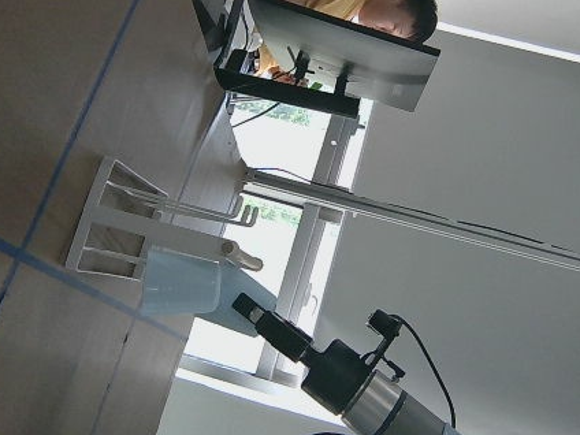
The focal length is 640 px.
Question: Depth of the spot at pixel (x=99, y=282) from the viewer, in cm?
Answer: About 81.6 cm

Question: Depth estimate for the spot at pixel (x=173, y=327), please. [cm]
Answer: About 122.1 cm

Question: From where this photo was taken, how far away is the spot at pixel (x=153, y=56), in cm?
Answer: About 78.0 cm

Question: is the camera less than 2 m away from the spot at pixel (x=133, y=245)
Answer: Yes

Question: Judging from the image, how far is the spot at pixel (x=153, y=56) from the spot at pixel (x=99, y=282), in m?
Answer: About 0.291 m

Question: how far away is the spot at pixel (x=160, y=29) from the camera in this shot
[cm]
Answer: About 77.9 cm

